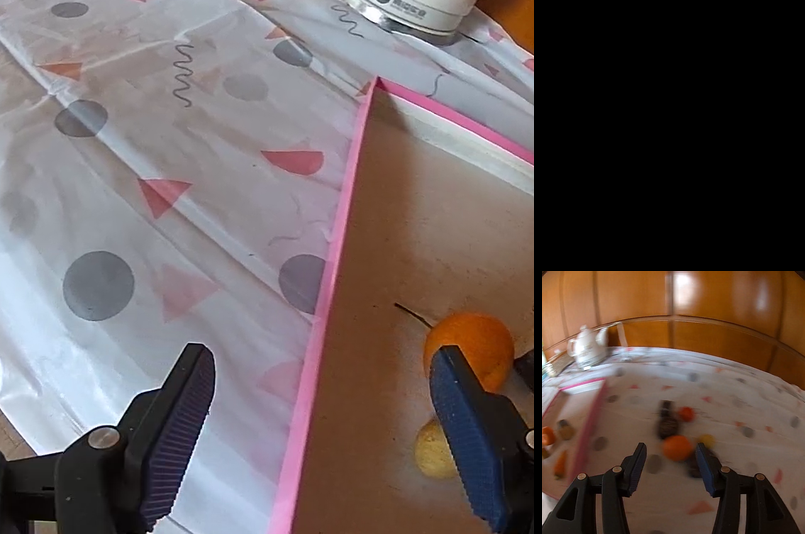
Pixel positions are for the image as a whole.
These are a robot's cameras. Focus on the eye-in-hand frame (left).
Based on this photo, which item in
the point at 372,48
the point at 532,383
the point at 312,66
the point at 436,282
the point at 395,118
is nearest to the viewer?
the point at 532,383

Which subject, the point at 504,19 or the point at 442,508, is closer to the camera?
the point at 442,508

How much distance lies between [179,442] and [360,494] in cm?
9.6

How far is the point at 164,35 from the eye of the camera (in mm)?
281

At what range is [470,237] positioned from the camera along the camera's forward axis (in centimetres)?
24.4

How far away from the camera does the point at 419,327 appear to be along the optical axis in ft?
0.66

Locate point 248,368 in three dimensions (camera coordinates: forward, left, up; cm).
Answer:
(17.1, 0.8, -4.0)

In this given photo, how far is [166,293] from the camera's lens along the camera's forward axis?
0.585ft

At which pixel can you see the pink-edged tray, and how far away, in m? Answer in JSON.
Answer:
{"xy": [340, 231], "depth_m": 0.182}

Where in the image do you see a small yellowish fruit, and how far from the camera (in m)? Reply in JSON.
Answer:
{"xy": [432, 448], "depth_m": 0.148}

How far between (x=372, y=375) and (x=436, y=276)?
0.07 m

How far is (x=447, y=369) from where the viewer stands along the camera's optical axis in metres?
0.10

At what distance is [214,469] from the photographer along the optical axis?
0.15 metres

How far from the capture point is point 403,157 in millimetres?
265

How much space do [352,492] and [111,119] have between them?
216mm

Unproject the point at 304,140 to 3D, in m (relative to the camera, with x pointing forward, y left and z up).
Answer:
(0.255, -0.022, 0.076)

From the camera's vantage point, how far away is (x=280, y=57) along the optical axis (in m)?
0.30

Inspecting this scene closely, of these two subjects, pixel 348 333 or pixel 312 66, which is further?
pixel 312 66

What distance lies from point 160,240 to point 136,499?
13.6 cm
